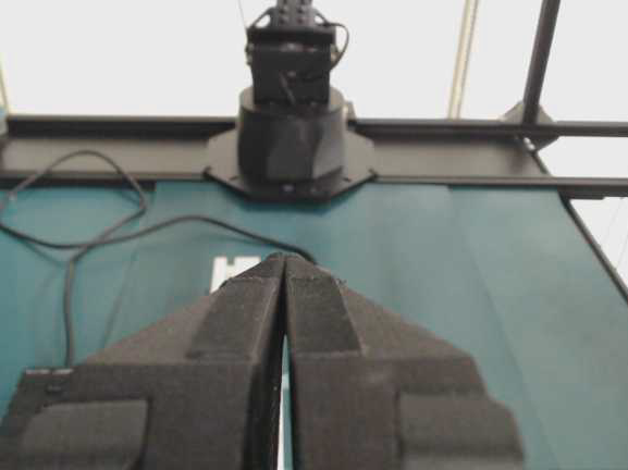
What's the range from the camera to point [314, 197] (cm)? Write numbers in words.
Seventy-seven centimetres.
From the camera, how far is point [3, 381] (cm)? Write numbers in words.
Fifty-two centimetres.
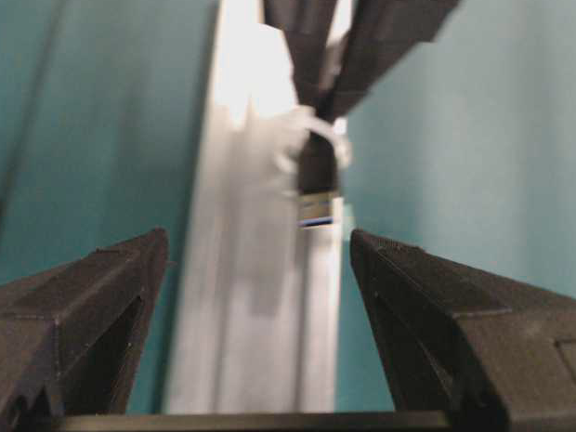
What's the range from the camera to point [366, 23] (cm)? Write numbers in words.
Sixteen centimetres.
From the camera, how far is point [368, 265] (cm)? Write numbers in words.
Fourteen centimetres.
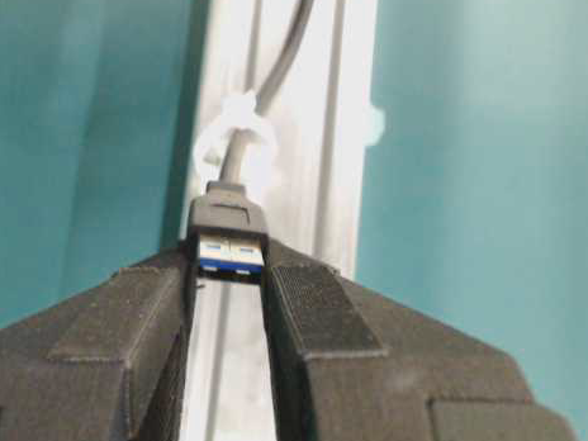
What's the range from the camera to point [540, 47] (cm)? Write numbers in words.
Thirty-three centimetres.
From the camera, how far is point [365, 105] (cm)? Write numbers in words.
Thirty centimetres.
